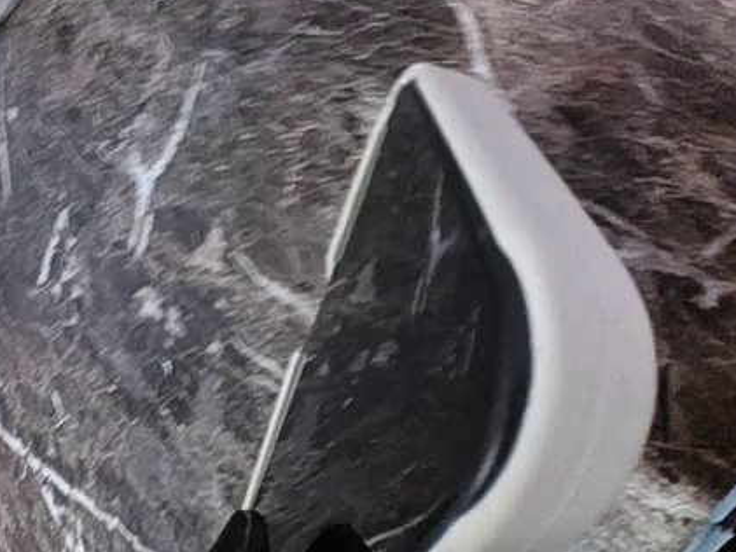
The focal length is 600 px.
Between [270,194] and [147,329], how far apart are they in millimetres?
70

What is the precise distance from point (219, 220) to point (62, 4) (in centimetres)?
15.1

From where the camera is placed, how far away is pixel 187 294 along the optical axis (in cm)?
18.5

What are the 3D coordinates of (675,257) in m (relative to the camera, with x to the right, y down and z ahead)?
(0.064, -0.003, 0.113)

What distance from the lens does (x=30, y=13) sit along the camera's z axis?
9.65 inches

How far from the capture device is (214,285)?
179 mm

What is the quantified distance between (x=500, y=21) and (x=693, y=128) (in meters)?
0.051

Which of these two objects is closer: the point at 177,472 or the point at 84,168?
the point at 177,472

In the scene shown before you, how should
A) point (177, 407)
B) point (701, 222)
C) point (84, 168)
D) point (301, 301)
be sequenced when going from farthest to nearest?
point (84, 168) → point (177, 407) → point (301, 301) → point (701, 222)

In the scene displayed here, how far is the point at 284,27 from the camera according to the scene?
0.535 feet

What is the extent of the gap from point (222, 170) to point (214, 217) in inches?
0.58

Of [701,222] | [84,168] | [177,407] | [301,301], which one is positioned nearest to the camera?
[701,222]

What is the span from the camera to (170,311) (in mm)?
190

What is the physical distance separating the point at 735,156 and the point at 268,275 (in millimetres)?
123

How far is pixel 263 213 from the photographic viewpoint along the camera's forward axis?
16.8 cm

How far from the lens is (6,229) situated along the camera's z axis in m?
0.254

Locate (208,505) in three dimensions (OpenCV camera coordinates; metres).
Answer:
(-0.051, 0.077, 0.184)

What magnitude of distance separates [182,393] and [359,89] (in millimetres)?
112

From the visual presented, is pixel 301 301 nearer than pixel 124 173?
Yes

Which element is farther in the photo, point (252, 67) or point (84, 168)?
point (84, 168)

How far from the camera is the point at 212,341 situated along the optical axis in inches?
7.09

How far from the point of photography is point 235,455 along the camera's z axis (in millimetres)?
177

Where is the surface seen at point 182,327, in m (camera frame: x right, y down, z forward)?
(-0.060, 0.017, 0.187)
